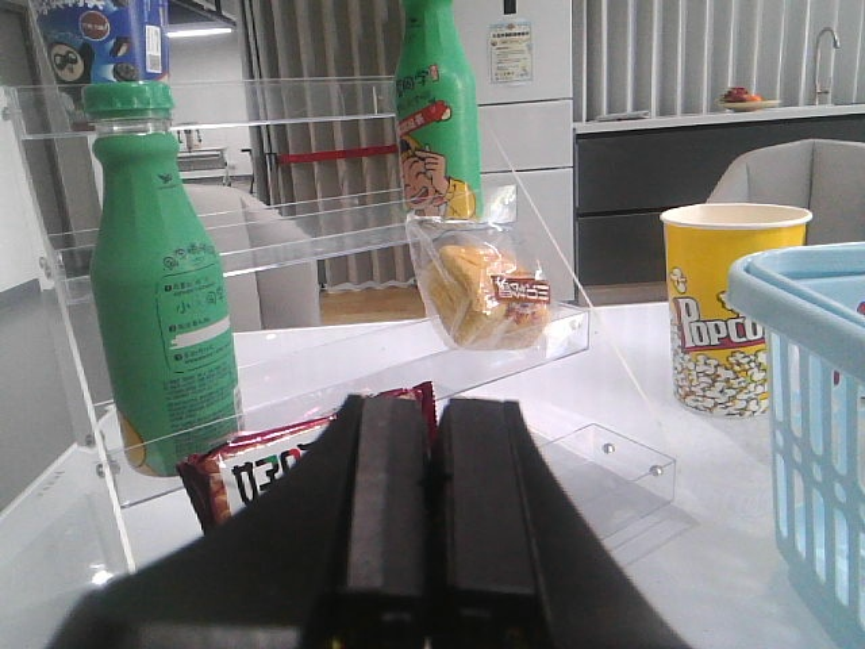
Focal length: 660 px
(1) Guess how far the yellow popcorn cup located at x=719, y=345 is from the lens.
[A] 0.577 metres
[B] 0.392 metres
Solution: A
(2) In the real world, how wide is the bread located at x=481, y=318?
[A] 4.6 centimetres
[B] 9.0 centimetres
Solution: B
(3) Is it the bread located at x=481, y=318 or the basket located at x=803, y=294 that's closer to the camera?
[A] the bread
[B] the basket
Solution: B
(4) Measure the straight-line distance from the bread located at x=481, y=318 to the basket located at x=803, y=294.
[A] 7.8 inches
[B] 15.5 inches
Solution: A
